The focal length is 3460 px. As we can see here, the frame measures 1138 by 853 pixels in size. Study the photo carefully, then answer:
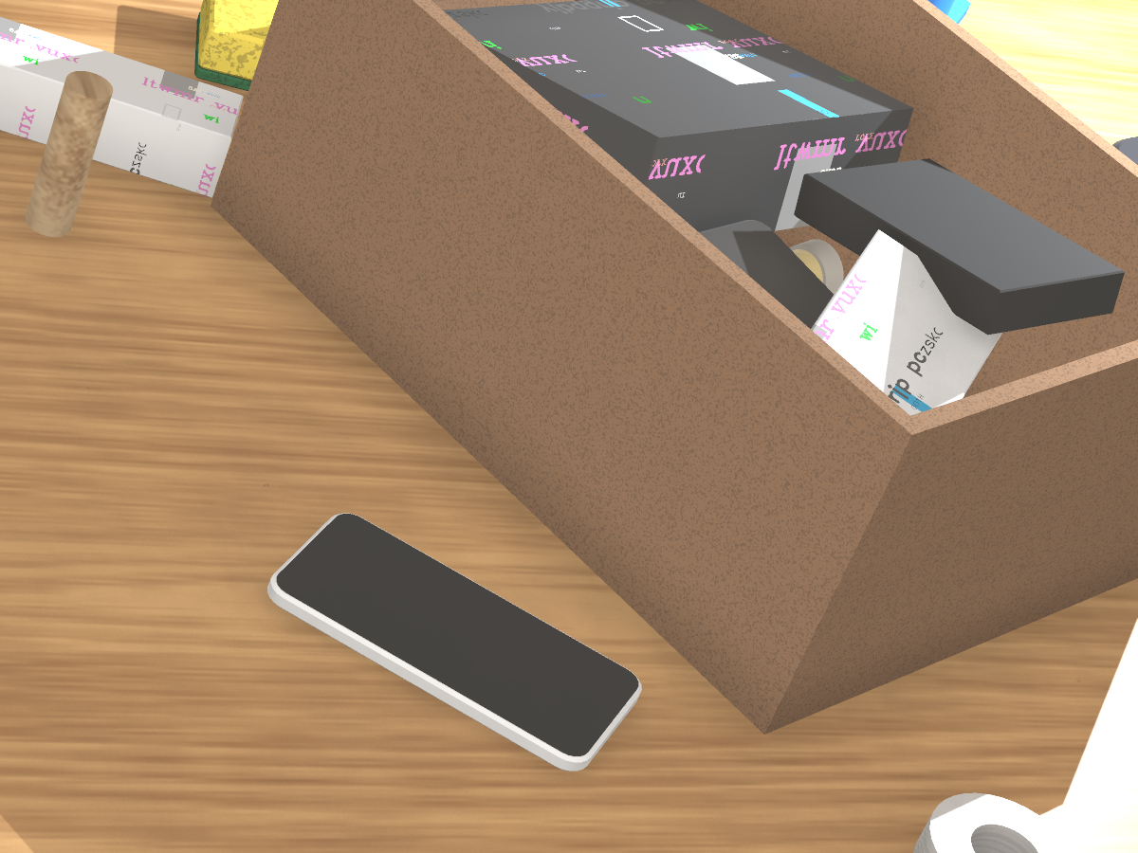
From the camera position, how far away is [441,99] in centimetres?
156.1

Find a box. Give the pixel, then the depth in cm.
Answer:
(963, 244), 159.9 cm

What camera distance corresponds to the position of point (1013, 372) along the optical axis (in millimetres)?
1738

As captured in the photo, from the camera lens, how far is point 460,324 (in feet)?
5.20

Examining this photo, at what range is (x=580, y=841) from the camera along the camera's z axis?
1.41 meters

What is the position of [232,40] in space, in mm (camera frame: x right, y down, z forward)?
(-172, -197, 1766)

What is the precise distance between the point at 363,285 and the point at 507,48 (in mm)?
133

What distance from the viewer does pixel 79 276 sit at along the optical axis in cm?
160.6

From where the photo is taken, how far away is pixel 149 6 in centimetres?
182.0

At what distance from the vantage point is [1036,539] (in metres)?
1.58

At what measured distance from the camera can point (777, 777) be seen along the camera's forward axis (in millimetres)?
1484

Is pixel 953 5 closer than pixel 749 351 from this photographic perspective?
No

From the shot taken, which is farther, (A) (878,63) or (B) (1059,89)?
(B) (1059,89)

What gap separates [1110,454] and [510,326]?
279mm

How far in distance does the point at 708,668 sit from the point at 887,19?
1.304 ft

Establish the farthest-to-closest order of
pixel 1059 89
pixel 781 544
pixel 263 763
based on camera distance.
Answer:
pixel 1059 89 → pixel 781 544 → pixel 263 763

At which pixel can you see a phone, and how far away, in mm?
(456, 641), 1472 mm

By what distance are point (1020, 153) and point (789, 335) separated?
1.004 ft

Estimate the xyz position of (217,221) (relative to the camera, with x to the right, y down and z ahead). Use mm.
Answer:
(-171, -100, 1681)
